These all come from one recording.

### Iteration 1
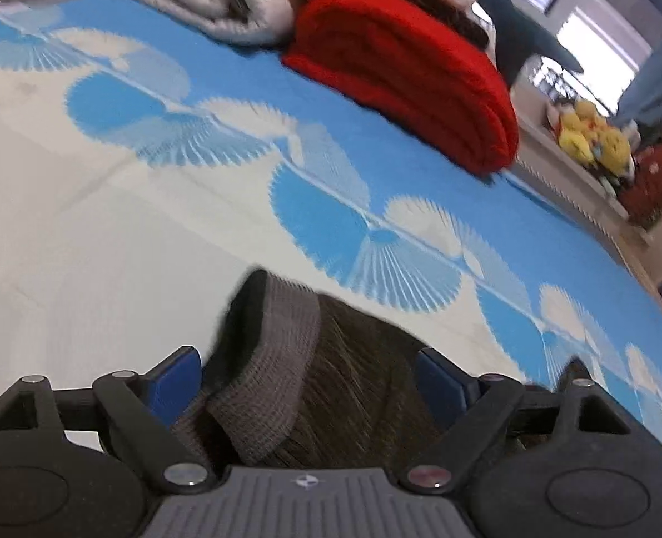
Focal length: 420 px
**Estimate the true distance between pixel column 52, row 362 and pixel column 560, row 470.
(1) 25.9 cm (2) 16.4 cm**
(1)


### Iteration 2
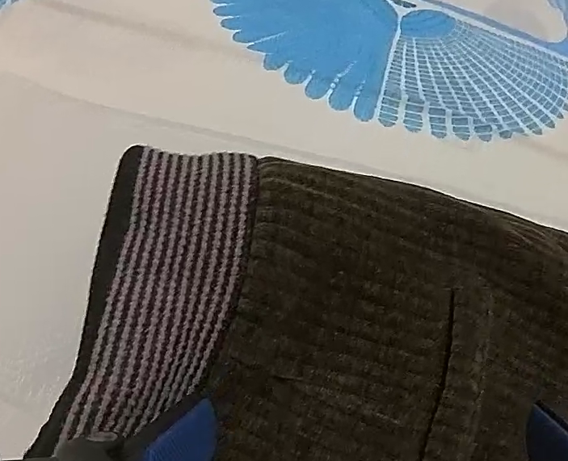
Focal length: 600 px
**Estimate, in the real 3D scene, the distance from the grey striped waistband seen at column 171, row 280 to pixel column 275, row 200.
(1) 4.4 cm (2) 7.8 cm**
(1)


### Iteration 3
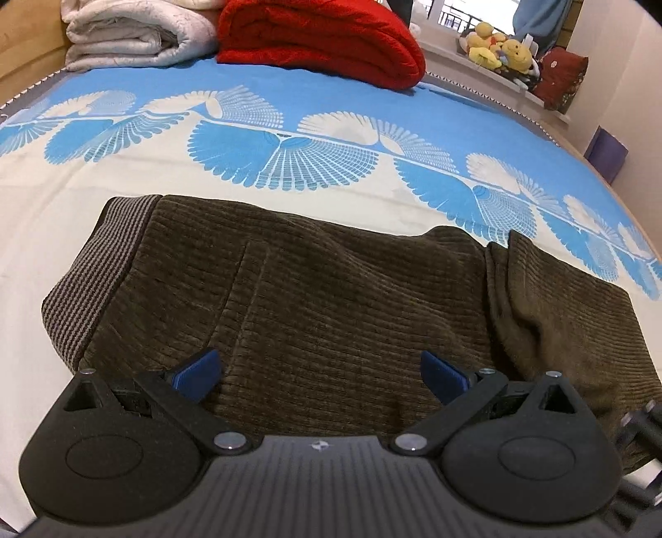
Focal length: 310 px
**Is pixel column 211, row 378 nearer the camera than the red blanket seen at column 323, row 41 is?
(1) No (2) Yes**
(2)

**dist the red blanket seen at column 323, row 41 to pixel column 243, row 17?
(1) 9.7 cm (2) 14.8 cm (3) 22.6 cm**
(3)

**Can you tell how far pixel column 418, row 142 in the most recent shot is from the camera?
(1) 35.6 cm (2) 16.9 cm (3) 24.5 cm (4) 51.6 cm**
(4)

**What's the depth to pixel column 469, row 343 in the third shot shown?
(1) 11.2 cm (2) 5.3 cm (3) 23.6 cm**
(3)

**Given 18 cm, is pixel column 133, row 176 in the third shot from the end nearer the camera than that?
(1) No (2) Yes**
(1)

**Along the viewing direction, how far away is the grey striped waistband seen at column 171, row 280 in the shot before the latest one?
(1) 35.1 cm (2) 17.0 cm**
(2)

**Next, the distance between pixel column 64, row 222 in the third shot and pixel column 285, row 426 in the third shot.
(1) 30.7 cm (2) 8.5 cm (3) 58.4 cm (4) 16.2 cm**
(1)

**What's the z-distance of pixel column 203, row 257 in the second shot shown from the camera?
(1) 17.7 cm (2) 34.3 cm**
(1)

